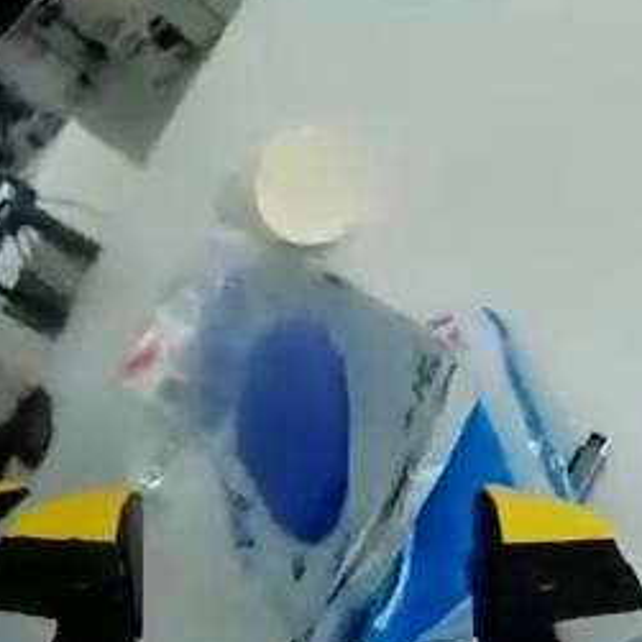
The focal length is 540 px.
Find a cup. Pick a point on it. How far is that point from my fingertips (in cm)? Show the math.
Where the fingertips would meet: at (343, 472), depth ≈ 12.8 cm
Cup: at (315, 182), depth ≈ 30.4 cm
Forward = object depth - fingertip depth = 30.4 - 12.8 = 17.6 cm
Right of the fingertips ≈ -0.1 cm
Down from the fingertips ≈ -9.4 cm
Distance = √(forward² + right² + down²) = √(17.6² + (-0.1)² + (-9.4)²) = 20.0 cm
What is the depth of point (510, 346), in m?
0.18
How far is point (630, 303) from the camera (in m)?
0.17
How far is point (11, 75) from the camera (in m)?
4.79
